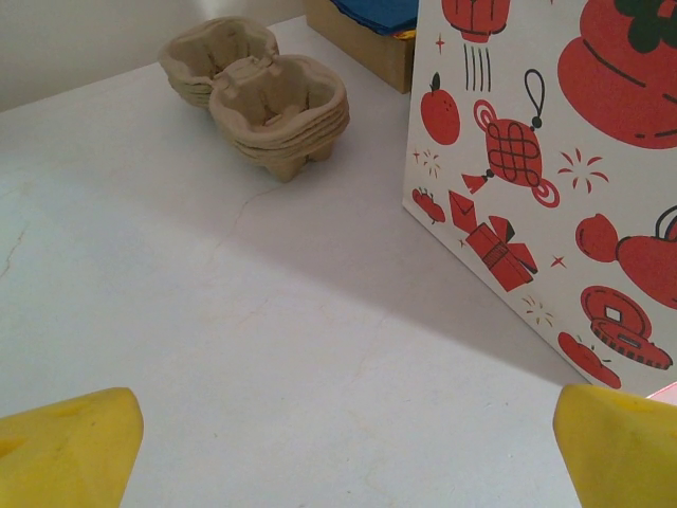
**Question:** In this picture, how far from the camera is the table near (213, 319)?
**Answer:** 31.1 cm.

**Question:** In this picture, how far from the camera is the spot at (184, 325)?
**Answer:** 31.0 cm.

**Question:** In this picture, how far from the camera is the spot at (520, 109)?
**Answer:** 19.3 cm.

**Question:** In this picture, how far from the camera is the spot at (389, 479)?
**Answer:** 24.0 cm.

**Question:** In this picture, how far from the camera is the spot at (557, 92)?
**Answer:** 17.2 cm.

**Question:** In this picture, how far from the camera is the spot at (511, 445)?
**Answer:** 24.4 cm.

